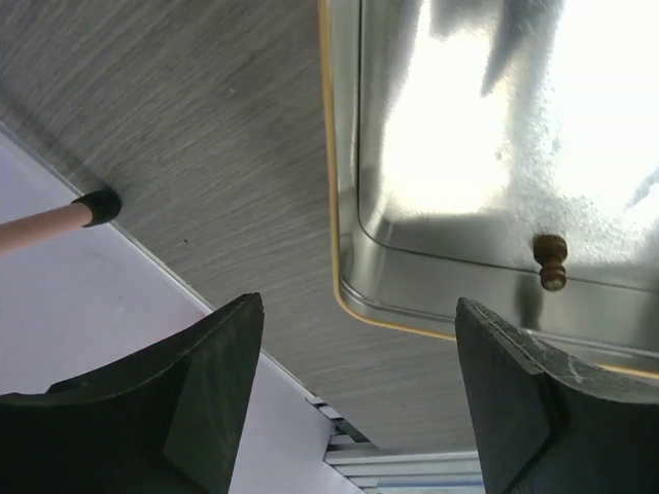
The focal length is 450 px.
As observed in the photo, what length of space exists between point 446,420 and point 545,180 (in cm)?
24.9

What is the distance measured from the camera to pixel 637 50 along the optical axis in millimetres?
150

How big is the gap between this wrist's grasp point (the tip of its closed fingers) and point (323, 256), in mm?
125

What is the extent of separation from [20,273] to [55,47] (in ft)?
0.560

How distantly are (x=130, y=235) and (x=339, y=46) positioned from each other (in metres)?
0.207

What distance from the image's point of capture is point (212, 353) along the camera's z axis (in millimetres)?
101

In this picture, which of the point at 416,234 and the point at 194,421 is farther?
the point at 416,234

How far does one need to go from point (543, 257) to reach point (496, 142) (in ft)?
0.224

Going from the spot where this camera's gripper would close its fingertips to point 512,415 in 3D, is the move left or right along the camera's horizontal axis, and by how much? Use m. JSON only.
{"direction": "right", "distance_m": 0.028}

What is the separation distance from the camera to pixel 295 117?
8.32 inches

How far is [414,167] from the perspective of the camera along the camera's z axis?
209 mm

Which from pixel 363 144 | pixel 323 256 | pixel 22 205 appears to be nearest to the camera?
pixel 363 144

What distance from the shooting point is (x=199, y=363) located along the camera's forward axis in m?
0.093

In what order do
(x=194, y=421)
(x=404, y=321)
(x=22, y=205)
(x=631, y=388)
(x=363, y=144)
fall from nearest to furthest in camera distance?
1. (x=631, y=388)
2. (x=194, y=421)
3. (x=363, y=144)
4. (x=404, y=321)
5. (x=22, y=205)

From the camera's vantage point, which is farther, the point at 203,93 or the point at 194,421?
the point at 203,93

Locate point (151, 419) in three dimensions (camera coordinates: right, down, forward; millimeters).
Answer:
(-28, 28, 74)

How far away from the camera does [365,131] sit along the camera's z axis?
0.202 meters

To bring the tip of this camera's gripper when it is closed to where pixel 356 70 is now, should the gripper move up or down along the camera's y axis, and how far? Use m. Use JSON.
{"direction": "up", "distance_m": 0.093}

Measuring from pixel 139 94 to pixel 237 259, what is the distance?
11.5 cm

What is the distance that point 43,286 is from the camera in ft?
1.084

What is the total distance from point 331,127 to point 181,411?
0.465ft

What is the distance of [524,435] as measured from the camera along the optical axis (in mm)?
81

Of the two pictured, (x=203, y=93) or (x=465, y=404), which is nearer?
(x=203, y=93)

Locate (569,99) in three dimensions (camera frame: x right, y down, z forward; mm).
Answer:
(95, -58, 168)

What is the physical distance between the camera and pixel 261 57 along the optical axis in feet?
0.641

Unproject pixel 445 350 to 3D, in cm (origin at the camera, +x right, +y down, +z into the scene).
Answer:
(8.1, 7.2, 30.2)

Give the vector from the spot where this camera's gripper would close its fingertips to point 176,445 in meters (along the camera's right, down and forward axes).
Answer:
(-0.037, 0.017, -0.066)
